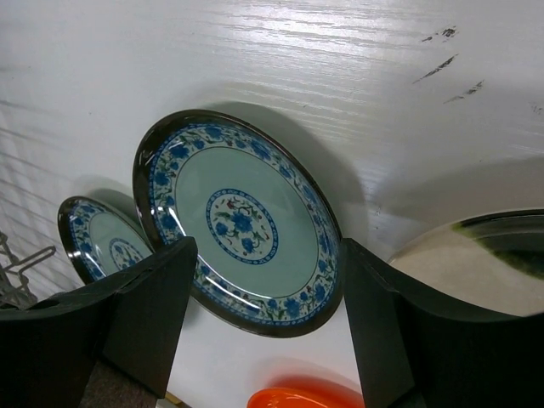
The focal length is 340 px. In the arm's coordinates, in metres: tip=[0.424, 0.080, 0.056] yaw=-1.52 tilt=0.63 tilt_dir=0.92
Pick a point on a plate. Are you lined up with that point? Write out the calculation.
Plate: pixel (214, 182)
Where the gripper would land, going straight down: (300, 211)
Gap right in the picture ≈ -0.058 m
Gap up in the picture ≈ 0.004 m
Picture right, in the arm's axes = (cos(yaw), sin(yaw)) = (cos(-1.52), sin(-1.52)) = (0.051, -0.999)
Picture up, in the arm's axes = (-sin(yaw), cos(yaw)) = (0.999, 0.051)
Move = gap right × picture right + gap up × picture up = -0.058 × (0.051, -0.999) + 0.004 × (0.999, 0.051) = (0.001, 0.058) m
Goal = tip + move = (0.424, 0.080) + (0.001, 0.058) = (0.425, 0.138) m
Distance to move = √(0.001² + 0.058²) = 0.058 m
Lined up (within 0.02 m)? 0.058 ≥ 0.02, so no
